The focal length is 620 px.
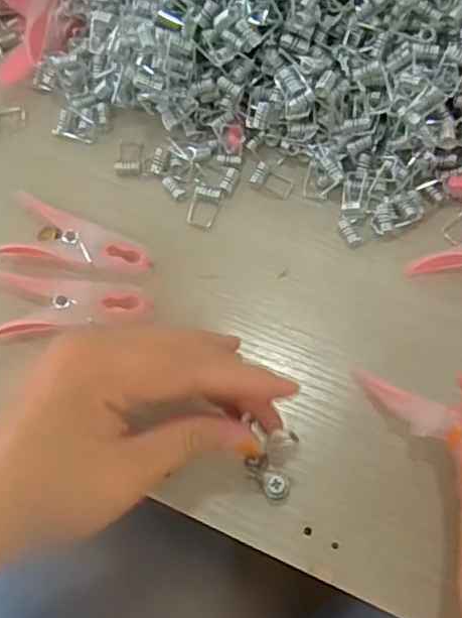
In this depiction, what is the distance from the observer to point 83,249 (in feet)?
1.054

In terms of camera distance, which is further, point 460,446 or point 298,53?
point 298,53

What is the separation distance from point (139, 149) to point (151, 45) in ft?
0.189

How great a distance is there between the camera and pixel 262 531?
0.902 feet

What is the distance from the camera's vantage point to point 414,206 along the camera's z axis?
1.035ft

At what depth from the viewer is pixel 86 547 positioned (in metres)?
0.453

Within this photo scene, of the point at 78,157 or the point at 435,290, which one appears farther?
the point at 78,157

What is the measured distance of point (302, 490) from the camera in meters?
0.281

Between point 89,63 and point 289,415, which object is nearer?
point 289,415

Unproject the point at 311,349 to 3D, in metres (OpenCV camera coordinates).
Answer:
(0.040, 0.020, 0.306)

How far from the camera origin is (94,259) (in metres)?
0.321

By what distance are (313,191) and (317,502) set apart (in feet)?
0.528

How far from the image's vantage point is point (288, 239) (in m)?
0.327

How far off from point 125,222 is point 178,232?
2.9 cm

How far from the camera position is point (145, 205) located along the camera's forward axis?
33.7 centimetres

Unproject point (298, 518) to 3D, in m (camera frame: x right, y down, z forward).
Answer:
(0.030, 0.094, 0.277)

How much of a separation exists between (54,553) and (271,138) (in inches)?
12.86

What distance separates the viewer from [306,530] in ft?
0.902

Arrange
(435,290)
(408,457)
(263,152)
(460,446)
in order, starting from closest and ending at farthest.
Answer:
1. (460,446)
2. (408,457)
3. (435,290)
4. (263,152)

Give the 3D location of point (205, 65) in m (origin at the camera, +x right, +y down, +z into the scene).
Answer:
(-0.014, -0.132, 0.332)

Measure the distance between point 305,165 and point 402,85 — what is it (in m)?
0.066

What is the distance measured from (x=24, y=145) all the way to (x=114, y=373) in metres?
0.203

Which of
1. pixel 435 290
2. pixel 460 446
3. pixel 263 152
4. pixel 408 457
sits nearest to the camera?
pixel 460 446
